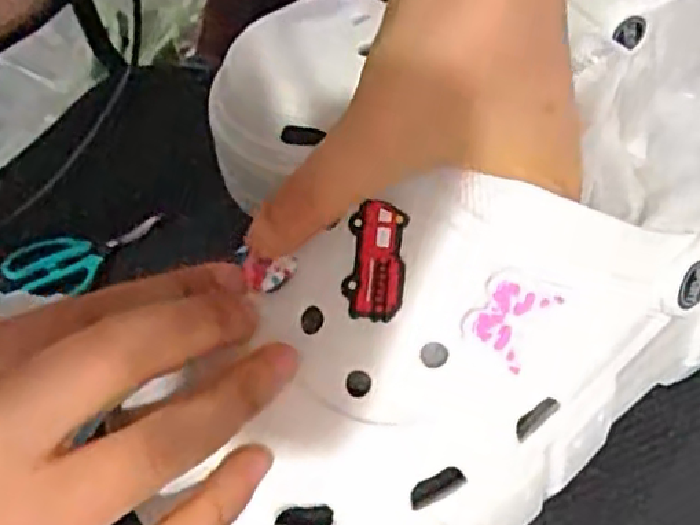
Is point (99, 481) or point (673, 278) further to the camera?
point (673, 278)

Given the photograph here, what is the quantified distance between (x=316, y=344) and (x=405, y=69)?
0.081 m

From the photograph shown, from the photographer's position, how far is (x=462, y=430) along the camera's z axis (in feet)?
0.739

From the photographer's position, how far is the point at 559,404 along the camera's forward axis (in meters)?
0.236

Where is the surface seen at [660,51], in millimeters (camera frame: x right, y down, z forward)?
(95, -64, 246)

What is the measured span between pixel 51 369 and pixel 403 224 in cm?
10.1

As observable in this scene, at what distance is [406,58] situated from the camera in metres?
0.204

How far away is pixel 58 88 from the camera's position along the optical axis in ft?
5.603

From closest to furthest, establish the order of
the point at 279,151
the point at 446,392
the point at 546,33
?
the point at 546,33 → the point at 446,392 → the point at 279,151

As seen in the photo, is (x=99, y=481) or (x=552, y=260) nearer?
(x=99, y=481)

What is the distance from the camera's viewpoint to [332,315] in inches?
9.28

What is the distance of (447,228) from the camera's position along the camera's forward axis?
0.742 feet

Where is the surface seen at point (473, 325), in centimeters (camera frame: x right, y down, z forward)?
(3.4, 1.7, 22.6)

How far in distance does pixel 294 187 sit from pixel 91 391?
0.258ft

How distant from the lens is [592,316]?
23.1 cm

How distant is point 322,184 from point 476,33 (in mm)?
59

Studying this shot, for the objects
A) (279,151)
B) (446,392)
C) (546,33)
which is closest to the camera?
(546,33)

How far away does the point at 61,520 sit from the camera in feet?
0.594

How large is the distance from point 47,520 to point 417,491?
0.314ft

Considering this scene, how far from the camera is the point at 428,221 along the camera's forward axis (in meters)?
0.228

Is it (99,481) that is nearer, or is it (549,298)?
(99,481)

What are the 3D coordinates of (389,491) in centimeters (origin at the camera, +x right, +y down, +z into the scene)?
(1.1, 6.3, 22.3)
